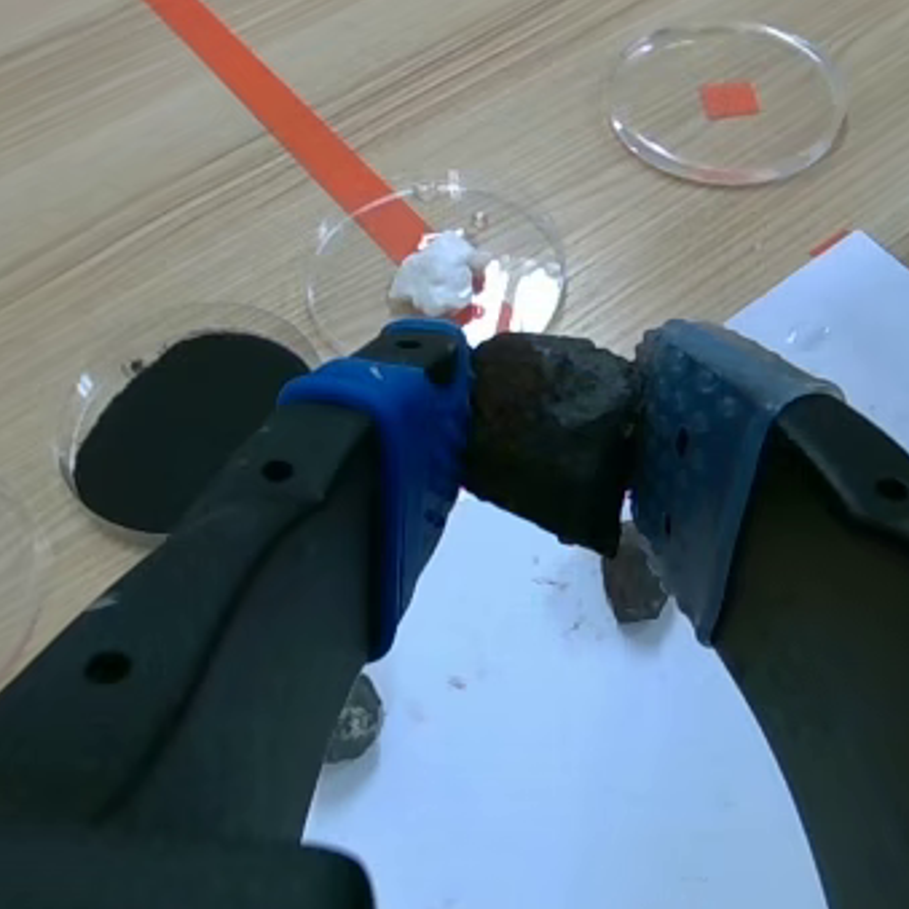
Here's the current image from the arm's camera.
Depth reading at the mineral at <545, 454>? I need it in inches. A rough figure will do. 6 inches
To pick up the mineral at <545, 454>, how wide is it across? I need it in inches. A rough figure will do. 1 inch
